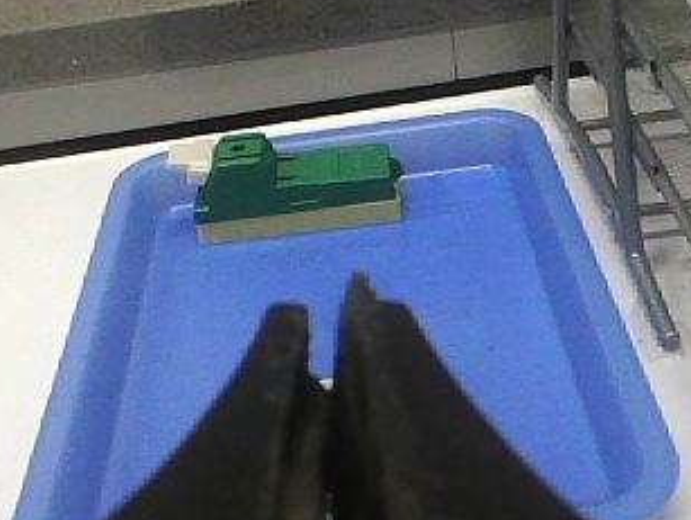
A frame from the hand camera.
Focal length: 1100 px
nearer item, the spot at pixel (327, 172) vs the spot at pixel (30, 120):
spot at pixel (327, 172)
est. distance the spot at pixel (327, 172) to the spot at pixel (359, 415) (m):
0.53
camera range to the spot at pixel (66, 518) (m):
0.46
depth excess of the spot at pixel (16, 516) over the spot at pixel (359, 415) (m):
0.35
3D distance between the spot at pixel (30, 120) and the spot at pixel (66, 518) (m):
0.37
